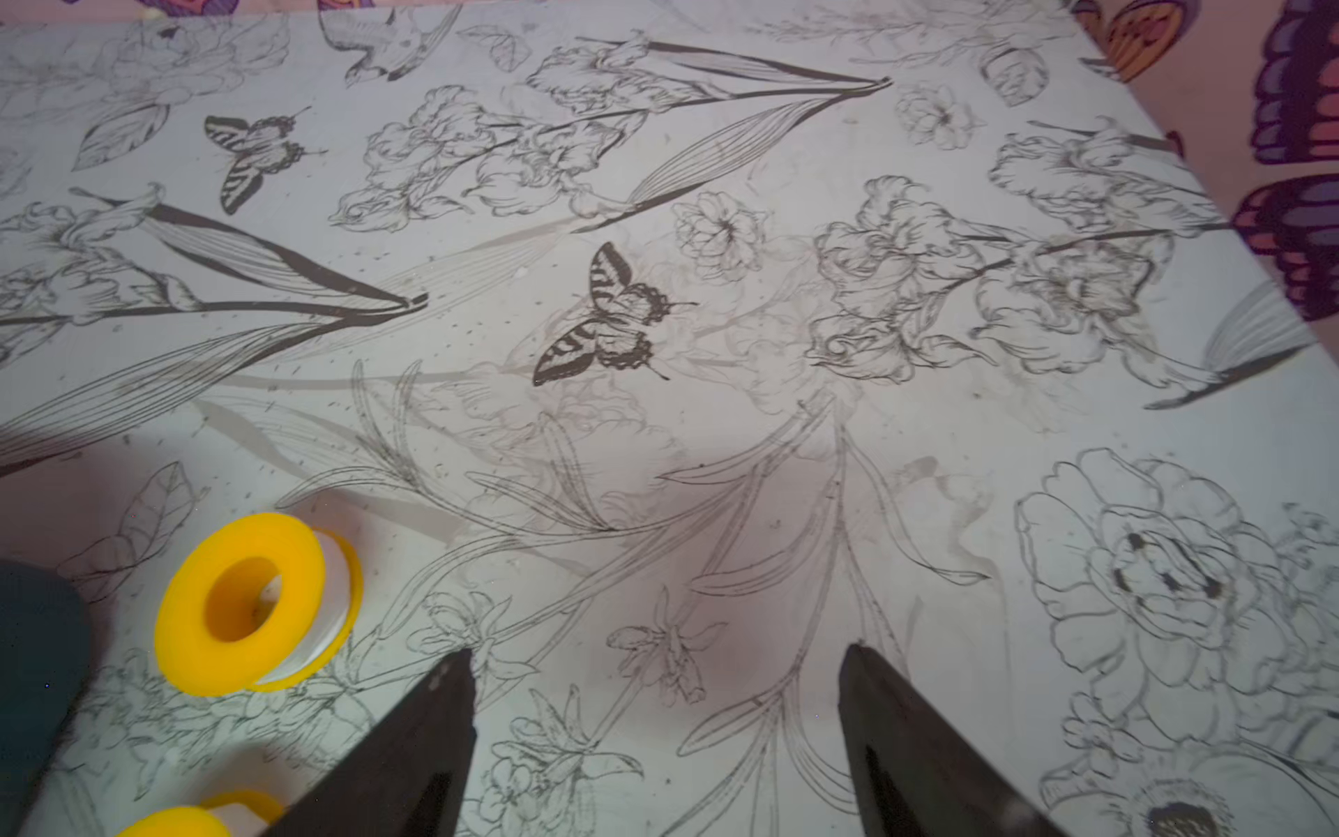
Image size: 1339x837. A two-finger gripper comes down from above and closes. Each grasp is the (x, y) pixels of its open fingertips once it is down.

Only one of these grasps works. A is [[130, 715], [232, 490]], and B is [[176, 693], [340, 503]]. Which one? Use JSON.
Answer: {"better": "B", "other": "slips"}

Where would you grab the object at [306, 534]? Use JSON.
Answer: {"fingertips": [[227, 730], [320, 501]]}

